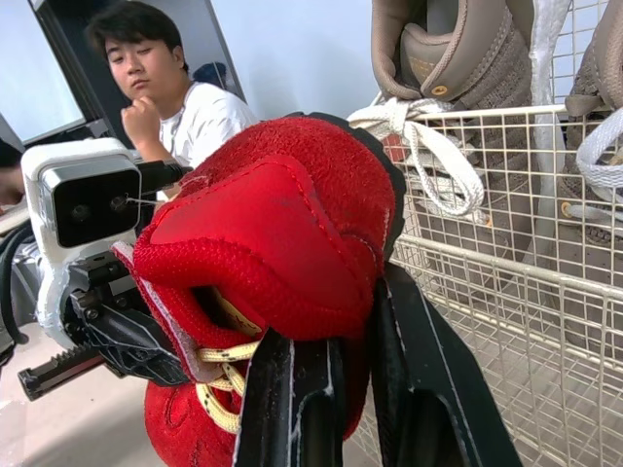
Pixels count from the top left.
the person located at <186, 108> observed depth: 93.7 centimetres
distant one of pixel <160, 398>, pixel <128, 53>: Pixel <128, 53>
farther object (pixel <148, 20> | pixel <200, 183>): Pixel <148, 20>
Euclidean distance pixel <232, 150> to the person located at <186, 108>: 94.1 centimetres
spatial distance pixel <128, 53> to pixel <160, 398>: 97.0 centimetres
pixel <592, 451> distance from viewpoint: 20.5 centimetres
distance from camera to pixel <460, 368>: 6.1 centimetres
pixel <232, 150> depth (from camera): 9.1 centimetres
